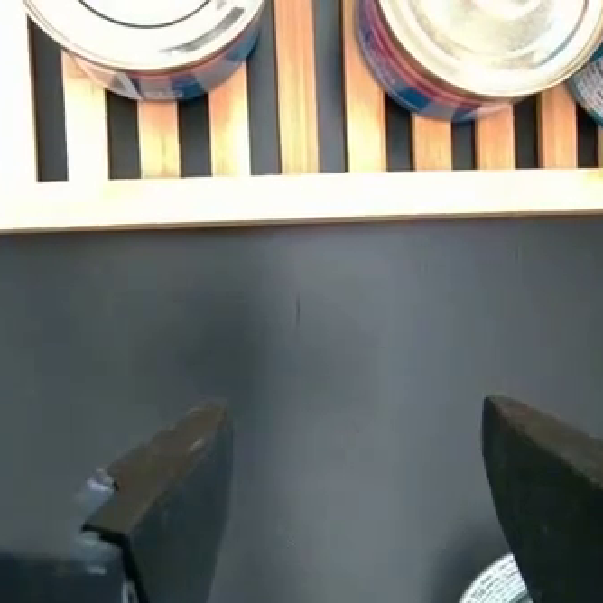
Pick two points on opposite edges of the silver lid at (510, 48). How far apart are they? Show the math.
Actual size ~ 6.6 cm
Opposite edges: (405, 48), (596, 48)
Size in pixels = 596 - 405 = 191 px
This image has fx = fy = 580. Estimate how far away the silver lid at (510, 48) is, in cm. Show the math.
Distance = focal length * actual size / size in pixels = 580 * 6.6 / 191 = 20.0 cm
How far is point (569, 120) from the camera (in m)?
0.239
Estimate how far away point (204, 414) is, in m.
0.091
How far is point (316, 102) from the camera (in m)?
0.233
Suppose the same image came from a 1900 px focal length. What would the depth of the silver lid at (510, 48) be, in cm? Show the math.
Distance = focal length * actual size / size in pixels = 1900 * 6.6 / 191 = 65.7 cm
